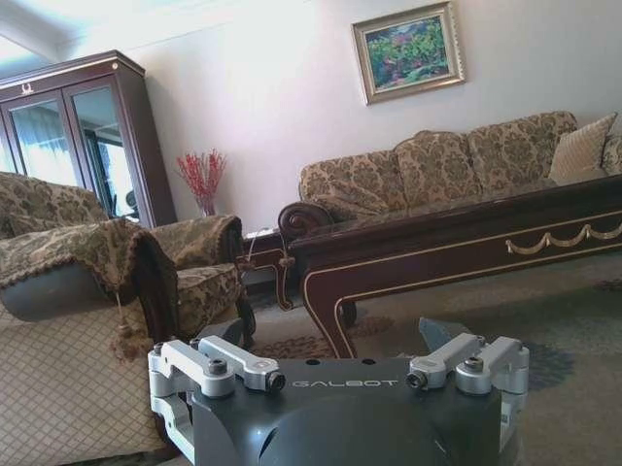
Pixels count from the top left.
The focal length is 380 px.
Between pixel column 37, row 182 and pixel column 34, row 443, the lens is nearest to pixel column 34, row 443.
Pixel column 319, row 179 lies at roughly 289 centimeters from the camera.
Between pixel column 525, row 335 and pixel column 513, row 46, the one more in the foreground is pixel column 525, row 335.
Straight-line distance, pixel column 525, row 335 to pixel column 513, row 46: 261 centimeters.
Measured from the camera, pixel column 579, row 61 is 295 centimeters away.
